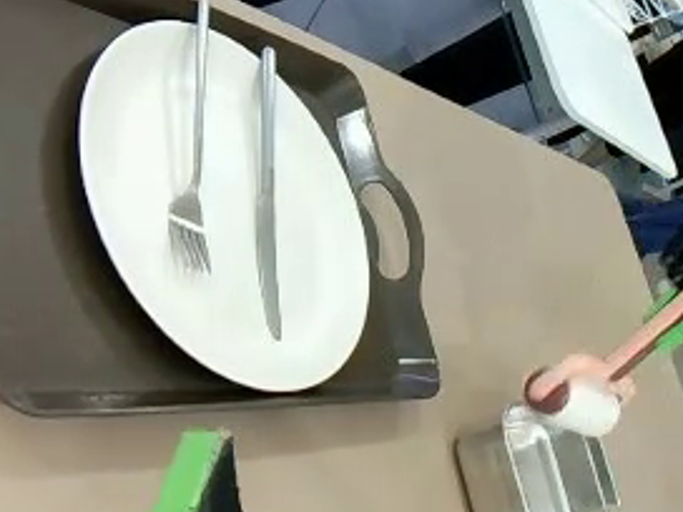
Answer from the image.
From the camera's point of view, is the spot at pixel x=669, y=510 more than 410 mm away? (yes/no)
yes
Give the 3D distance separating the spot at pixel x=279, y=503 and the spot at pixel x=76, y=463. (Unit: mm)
145 mm
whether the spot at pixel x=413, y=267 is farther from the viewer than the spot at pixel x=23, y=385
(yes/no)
yes
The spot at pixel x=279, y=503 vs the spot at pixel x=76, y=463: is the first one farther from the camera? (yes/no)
yes
